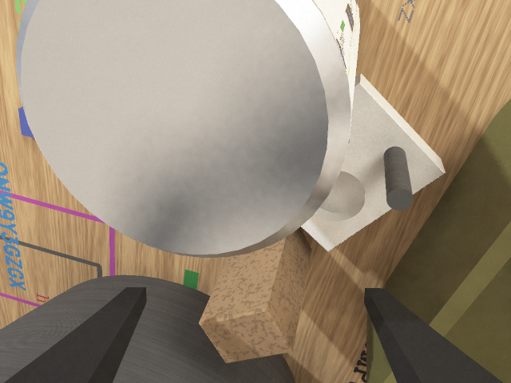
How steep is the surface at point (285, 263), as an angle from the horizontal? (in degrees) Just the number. 90
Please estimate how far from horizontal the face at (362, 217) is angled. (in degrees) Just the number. 1
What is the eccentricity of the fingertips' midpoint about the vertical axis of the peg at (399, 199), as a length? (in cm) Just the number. 5.6
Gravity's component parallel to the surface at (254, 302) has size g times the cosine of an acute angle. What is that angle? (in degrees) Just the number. 0
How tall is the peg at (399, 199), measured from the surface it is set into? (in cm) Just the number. 3.6
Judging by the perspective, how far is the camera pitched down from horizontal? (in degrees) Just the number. 58
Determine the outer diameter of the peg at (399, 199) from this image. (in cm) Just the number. 0.9
